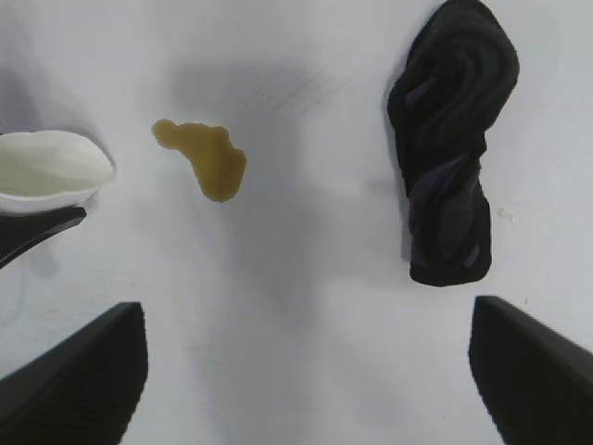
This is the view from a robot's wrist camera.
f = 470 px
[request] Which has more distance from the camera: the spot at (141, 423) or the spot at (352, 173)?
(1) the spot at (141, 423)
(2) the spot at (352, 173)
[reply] 1
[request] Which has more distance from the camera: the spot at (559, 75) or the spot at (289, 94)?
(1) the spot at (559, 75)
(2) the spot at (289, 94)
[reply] 2
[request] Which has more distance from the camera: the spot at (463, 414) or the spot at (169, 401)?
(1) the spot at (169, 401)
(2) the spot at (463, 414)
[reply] 1
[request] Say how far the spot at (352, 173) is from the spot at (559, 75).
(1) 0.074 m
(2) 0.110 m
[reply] 2
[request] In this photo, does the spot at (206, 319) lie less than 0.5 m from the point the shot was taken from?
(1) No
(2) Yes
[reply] 2
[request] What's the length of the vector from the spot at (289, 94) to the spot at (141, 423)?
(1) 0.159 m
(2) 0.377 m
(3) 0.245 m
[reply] 3
